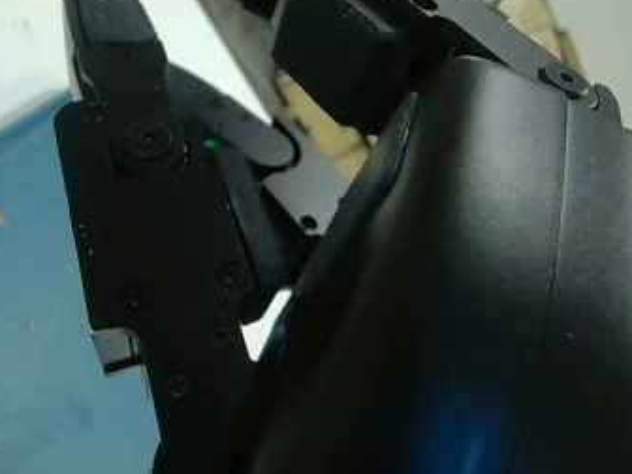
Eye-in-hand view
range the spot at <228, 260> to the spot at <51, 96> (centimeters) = 23.6
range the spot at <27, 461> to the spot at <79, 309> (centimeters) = 6.3
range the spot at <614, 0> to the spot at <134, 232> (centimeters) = 372.7
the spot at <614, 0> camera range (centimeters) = 314.6
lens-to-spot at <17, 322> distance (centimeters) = 20.9
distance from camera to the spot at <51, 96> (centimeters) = 26.8
